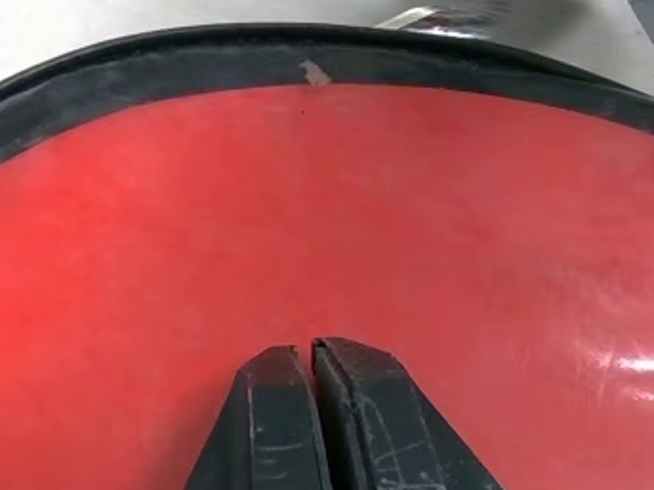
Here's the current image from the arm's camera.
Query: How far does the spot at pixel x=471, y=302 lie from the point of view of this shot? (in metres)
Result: 0.121 metres.
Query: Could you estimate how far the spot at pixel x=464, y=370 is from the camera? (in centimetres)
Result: 11.4 centimetres.
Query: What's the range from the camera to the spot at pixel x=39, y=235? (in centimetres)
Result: 11.9 centimetres.
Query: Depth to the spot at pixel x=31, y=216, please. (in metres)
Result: 0.121 metres.
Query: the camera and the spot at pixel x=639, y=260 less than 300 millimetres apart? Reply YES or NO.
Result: YES.
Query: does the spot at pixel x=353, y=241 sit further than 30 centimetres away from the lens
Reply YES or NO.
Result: NO.
